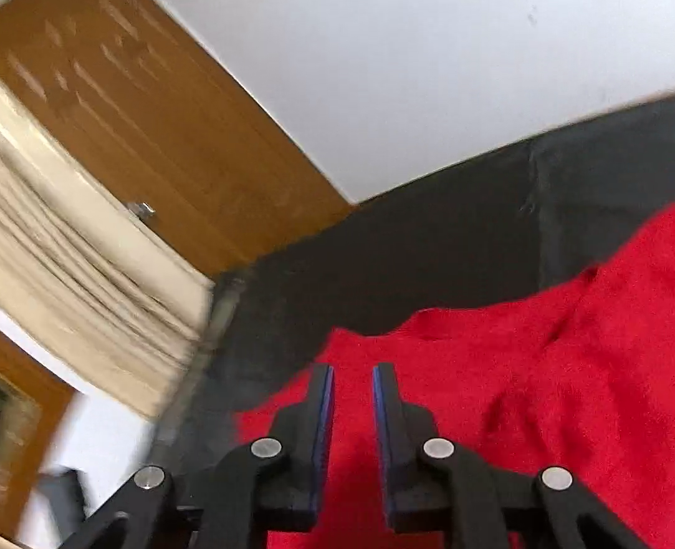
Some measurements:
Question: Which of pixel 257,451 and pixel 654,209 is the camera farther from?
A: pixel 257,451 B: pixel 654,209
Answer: B

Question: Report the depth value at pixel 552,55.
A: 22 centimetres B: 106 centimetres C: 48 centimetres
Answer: B

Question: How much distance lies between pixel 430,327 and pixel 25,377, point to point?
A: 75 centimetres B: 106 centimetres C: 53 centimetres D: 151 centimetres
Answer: B

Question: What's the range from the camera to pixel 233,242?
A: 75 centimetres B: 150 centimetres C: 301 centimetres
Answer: B

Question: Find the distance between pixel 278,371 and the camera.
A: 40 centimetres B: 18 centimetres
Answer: A

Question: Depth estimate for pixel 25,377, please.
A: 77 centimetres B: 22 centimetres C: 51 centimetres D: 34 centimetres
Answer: A

